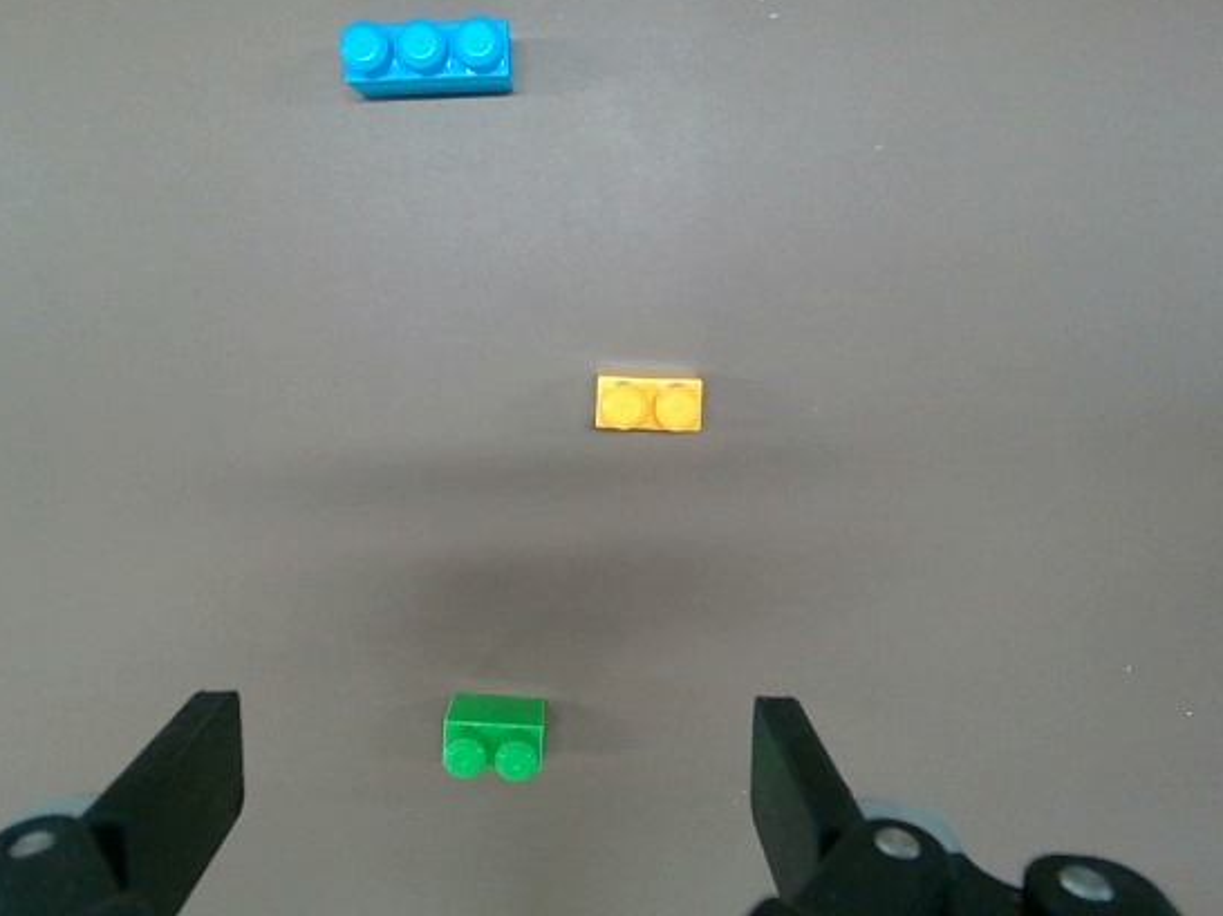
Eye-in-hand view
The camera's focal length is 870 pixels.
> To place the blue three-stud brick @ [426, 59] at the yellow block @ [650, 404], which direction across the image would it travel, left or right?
right
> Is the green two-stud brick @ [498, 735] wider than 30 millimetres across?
yes
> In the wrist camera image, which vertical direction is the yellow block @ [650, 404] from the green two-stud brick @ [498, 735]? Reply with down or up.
up
